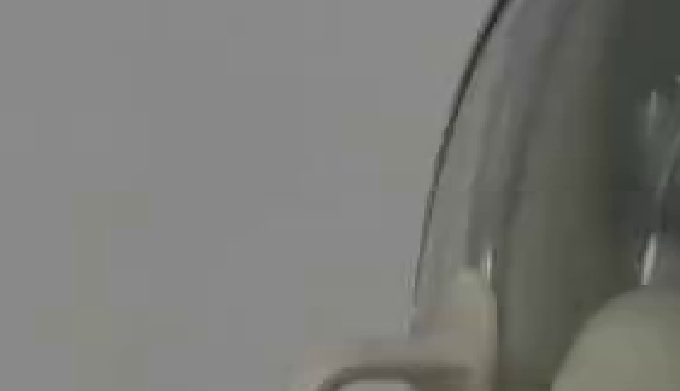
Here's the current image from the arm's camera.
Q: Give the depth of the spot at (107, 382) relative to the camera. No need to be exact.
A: About 47 centimeters.
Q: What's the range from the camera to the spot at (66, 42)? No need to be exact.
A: About 45 centimeters.
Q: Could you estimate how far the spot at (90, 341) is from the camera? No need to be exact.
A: 46 centimeters, roughly.
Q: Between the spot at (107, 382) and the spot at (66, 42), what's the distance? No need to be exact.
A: 20 centimeters
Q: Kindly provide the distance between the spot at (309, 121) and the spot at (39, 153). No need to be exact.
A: They're about 16 centimeters apart.
